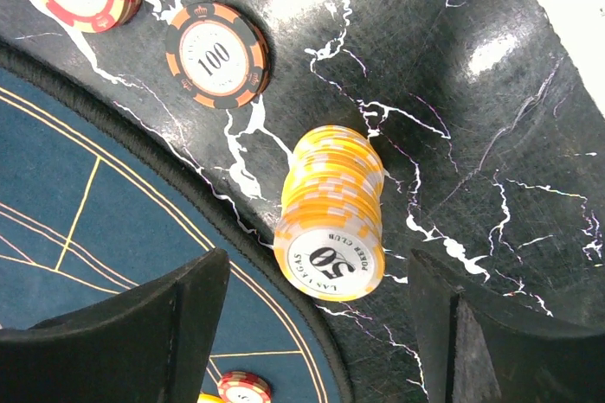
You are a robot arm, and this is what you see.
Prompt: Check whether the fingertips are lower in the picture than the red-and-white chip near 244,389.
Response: No.

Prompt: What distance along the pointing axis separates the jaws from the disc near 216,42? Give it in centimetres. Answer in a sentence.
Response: In the gripper's forward direction, the gap from the tips to the disc near 216,42 measures 5.8 centimetres.

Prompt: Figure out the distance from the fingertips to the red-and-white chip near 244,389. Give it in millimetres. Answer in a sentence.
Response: Distance from the claw tips to the red-and-white chip near 244,389 is estimated at 177 millimetres.

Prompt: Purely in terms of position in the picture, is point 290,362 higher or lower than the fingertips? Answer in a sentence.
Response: In the picture, point 290,362 appears lower than the fingertips.

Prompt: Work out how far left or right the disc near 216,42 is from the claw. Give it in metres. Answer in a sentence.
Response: The TCP must translate sideways to align with the disc near 216,42, by 0.036 metres to the left.

